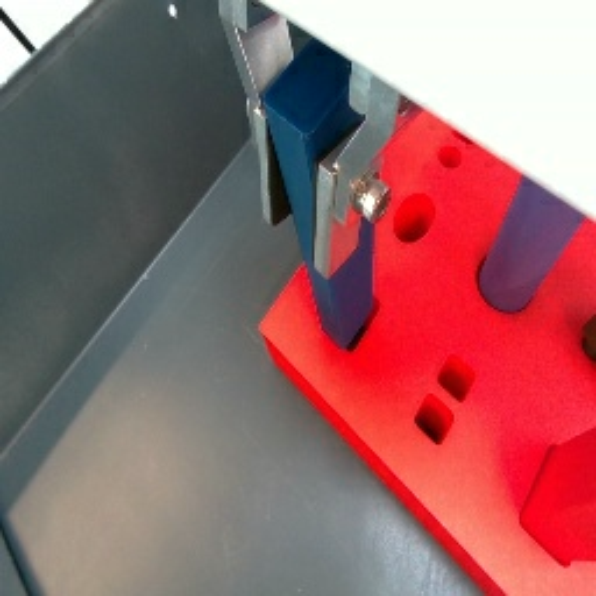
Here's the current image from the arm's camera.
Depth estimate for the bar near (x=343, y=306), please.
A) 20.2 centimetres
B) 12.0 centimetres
A) 20.2 centimetres
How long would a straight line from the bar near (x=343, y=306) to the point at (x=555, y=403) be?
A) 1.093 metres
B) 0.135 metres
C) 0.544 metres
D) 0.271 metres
B) 0.135 metres
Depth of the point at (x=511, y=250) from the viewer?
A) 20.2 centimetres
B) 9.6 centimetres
A) 20.2 centimetres
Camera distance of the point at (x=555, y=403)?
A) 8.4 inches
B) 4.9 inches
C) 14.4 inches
A) 8.4 inches
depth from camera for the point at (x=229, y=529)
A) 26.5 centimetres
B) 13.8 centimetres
A) 26.5 centimetres
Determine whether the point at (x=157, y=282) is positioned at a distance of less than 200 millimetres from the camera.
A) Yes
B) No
B) No
